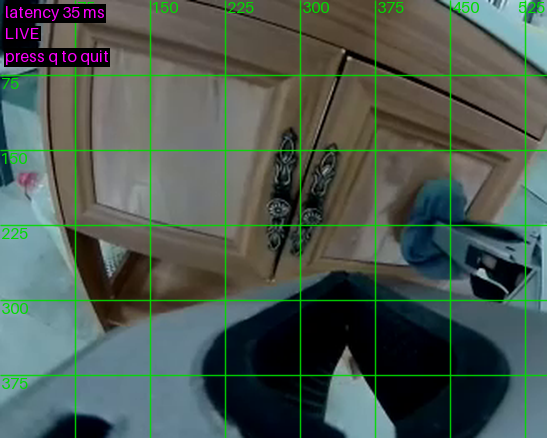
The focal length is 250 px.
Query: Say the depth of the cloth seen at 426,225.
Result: Somewhere near 24.7cm.
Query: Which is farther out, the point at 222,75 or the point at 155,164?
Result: The point at 155,164 is further away.
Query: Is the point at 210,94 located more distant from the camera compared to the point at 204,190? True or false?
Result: false
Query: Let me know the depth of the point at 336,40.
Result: It's roughly 16.1cm from the lens.
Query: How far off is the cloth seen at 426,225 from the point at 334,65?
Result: My estimate is 19.6cm.
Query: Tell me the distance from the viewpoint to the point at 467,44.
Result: Roughly 14.3cm.
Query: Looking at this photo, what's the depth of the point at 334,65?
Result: Approximately 17.4cm.
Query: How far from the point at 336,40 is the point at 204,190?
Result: It comes to 19.4cm.
